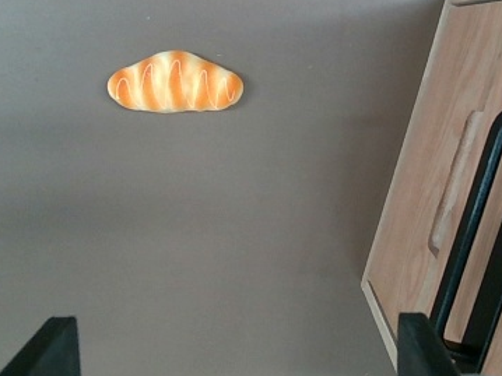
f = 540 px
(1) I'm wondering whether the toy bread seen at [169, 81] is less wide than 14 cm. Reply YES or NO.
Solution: YES
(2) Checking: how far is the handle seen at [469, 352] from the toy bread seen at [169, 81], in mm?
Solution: I'd say 353 mm.
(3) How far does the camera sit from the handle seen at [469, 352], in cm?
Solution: About 34.4 cm from the camera.
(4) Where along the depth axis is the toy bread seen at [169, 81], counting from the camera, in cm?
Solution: Its depth is about 53.8 cm.
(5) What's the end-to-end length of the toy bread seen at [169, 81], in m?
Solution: 0.135 m or so.
